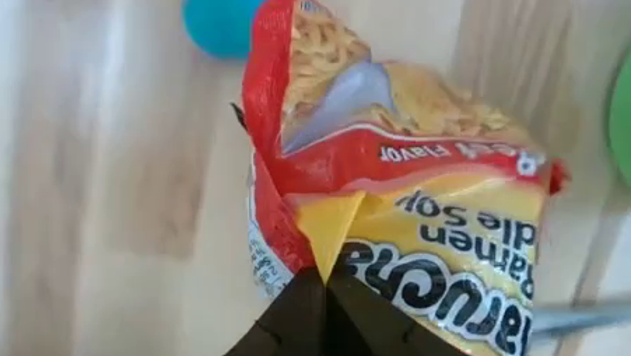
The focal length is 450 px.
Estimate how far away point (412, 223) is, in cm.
11.1
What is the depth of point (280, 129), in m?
0.118
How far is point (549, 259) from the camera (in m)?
0.209
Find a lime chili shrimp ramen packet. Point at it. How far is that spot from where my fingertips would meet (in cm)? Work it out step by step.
Where the fingertips would meet: pixel (326, 287), depth ≈ 11.0 cm
Lime chili shrimp ramen packet: pixel (403, 181), depth ≈ 11.3 cm
Ahead = object depth - fingertip depth = 11.3 - 11.0 = 0.3 cm
Right of the fingertips ≈ 2.0 cm
Down from the fingertips ≈ -2.6 cm
Straight-line distance = sqrt(ahead^2 + right^2 + down^2) = sqrt(0.3^2 + 2.0^2 + (-2.6)^2) = 3.3 cm
